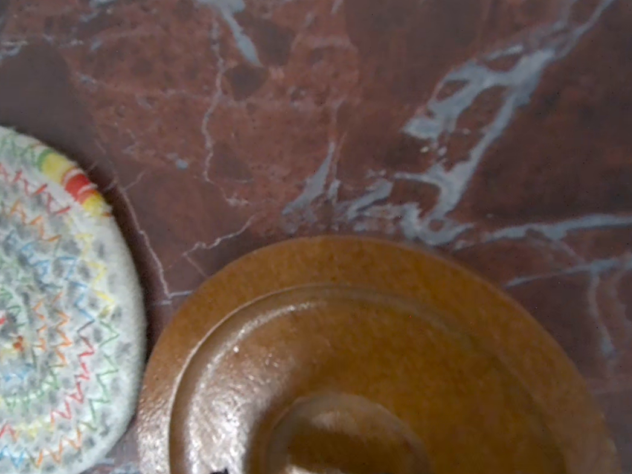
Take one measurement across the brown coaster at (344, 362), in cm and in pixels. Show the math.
Actual size ≈ 10.5 cm
Edge pixels: (138, 425), (605, 426)
Size in pixels = √((605 − 138)² + (426 − 425)²) = 467 px
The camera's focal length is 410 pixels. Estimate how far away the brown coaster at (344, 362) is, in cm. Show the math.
Depth = focal length × actual size ÷ size in pixels = 410 × 10.5 ÷ 467 = 9.2 cm
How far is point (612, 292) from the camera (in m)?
0.083
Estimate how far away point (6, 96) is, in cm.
12.1
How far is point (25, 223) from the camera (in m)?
0.117
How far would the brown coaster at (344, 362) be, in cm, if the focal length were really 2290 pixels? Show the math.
Depth = focal length × actual size ÷ size in pixels = 2290 × 10.5 ÷ 467 = 51.5 cm
